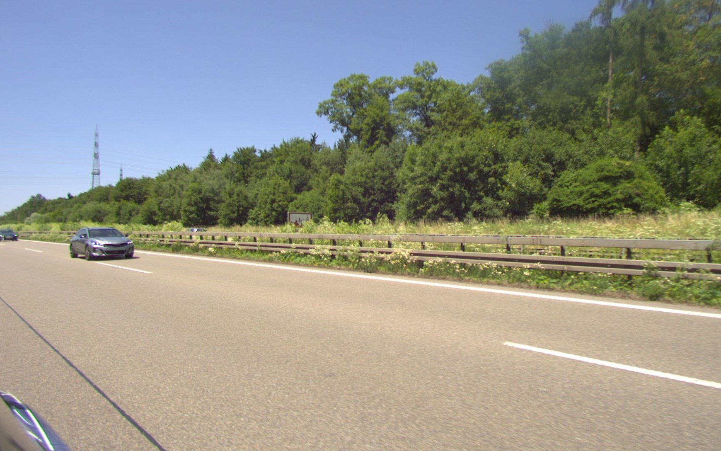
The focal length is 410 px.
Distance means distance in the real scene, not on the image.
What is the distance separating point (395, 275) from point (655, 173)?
119 feet

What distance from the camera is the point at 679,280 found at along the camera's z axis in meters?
7.70

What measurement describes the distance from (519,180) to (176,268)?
32105 millimetres

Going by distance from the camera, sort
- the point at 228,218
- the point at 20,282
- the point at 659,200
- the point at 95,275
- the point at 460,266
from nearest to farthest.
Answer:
the point at 460,266
the point at 20,282
the point at 95,275
the point at 659,200
the point at 228,218

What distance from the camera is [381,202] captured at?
54.8 metres

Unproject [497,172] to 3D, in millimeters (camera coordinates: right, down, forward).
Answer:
(14147, -5337, 42518)

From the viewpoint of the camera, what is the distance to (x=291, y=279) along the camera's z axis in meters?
11.5

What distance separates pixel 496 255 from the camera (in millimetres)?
10288

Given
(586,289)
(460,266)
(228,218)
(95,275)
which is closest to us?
(586,289)

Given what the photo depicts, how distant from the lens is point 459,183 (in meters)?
43.2

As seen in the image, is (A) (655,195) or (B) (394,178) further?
(B) (394,178)

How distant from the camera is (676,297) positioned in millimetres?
7619

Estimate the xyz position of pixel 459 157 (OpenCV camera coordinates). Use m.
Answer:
(10.27, -6.88, 42.68)

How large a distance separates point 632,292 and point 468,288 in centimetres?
320

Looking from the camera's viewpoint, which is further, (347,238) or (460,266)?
(347,238)

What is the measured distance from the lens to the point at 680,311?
6825 mm

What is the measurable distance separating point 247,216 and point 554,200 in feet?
179

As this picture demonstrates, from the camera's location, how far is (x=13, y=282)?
11.4 meters

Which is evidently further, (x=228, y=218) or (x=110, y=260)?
(x=228, y=218)

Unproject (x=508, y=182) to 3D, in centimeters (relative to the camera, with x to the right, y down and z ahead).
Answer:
(1409, -398, 3911)

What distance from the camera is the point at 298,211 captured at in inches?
2479

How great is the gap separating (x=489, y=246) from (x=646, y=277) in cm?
426

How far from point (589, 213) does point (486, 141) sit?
12.9m
